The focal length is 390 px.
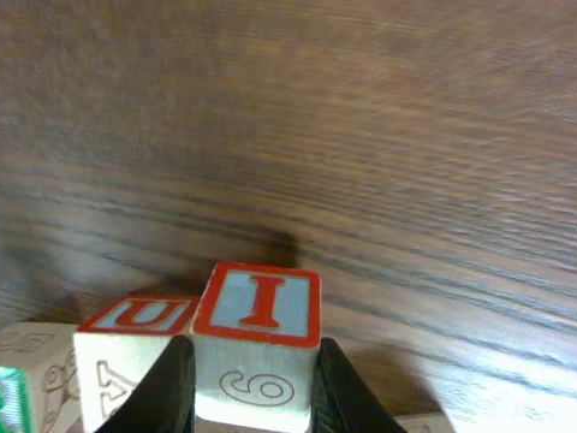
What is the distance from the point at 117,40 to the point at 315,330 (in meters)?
0.106

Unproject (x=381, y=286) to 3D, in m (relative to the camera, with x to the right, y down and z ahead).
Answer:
(0.029, 0.022, 0.124)

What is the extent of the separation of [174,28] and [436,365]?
0.133 meters

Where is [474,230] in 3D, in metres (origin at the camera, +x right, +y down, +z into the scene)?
(0.055, 0.004, 0.121)

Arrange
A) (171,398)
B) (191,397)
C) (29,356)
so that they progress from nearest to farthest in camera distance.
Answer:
1. (171,398)
2. (191,397)
3. (29,356)

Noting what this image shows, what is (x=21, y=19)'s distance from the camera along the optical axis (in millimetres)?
120

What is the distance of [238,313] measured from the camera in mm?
93

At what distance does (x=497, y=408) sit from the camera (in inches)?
5.01

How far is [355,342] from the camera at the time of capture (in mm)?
127

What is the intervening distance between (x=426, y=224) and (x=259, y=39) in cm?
7.5

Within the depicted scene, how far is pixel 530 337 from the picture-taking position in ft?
0.405

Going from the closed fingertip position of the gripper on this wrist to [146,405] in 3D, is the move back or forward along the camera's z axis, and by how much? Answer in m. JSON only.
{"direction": "back", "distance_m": 0.034}

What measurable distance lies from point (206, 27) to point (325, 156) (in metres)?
0.054

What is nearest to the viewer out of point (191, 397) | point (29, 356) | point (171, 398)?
point (171, 398)

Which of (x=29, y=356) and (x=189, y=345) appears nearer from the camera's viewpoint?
(x=189, y=345)

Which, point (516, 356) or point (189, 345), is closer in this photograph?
point (189, 345)

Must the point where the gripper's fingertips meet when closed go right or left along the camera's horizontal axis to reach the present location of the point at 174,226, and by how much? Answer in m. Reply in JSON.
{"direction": "left", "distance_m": 0.028}

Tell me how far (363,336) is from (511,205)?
5.9 centimetres

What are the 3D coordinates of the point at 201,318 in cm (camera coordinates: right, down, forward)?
(-2.1, 2.4, 9.1)

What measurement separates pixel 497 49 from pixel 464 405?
107 millimetres

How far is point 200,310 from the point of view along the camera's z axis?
0.093m

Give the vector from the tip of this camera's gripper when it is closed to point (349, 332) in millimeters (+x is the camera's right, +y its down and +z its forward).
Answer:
(28, 3, 32)

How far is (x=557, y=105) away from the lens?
0.115 m

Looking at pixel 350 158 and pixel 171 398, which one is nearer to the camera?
pixel 171 398

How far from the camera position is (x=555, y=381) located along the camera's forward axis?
0.125 m

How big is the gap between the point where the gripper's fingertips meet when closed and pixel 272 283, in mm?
20

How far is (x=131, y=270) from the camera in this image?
0.129 metres
